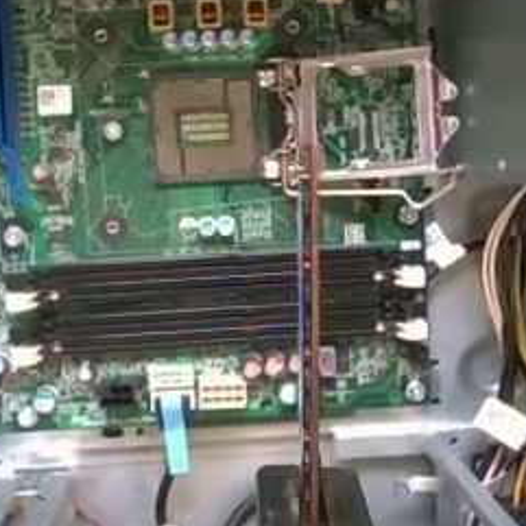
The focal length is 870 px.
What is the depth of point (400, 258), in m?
0.332
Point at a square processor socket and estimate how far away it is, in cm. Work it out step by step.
Position in the image: (199, 114)
Opposite edges: (153, 129), (256, 129)
Size in the image = 256 − 153 = 103 px
Physical size ≈ 4.0 cm
Depth = focal length × physical size / size in the image = 870 × 4.0 / 103 = 33.8 cm
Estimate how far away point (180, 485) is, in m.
0.365
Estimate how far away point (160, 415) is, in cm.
34.2
